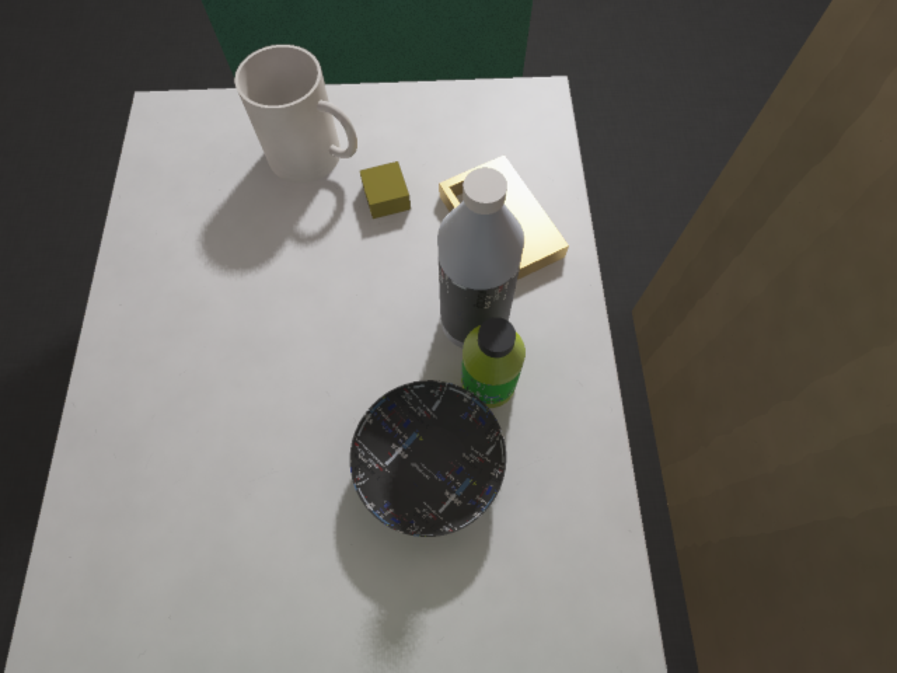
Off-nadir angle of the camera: 23°
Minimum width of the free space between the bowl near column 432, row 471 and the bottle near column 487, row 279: 5.2 centimeters
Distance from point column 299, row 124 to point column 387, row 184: 10.7 centimeters
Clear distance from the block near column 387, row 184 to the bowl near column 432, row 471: 21.0 centimeters
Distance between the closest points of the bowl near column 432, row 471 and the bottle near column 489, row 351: 0.4 centimeters
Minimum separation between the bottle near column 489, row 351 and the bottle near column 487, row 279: 0.7 centimeters
